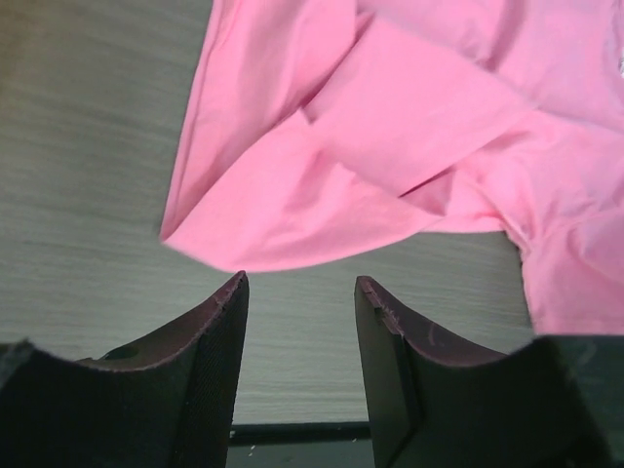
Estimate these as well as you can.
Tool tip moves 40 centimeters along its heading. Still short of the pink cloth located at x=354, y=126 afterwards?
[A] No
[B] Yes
A
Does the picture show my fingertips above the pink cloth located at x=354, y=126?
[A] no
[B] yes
A
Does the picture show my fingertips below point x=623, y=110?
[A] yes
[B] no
A
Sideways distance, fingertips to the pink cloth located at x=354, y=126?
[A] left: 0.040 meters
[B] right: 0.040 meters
B
